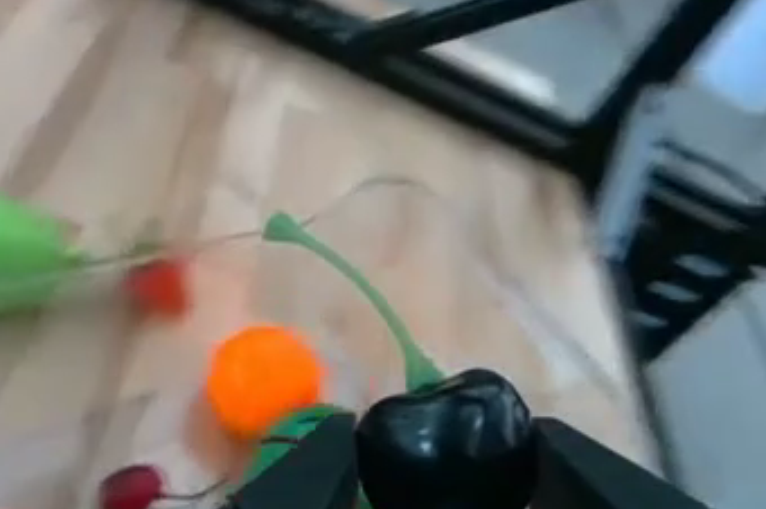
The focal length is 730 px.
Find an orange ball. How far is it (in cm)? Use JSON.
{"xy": [266, 372], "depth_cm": 31.6}
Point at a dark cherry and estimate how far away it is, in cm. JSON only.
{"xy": [442, 435], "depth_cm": 9.5}
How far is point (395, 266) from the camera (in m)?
0.47
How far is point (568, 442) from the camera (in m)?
0.09
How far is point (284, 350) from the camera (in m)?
0.32
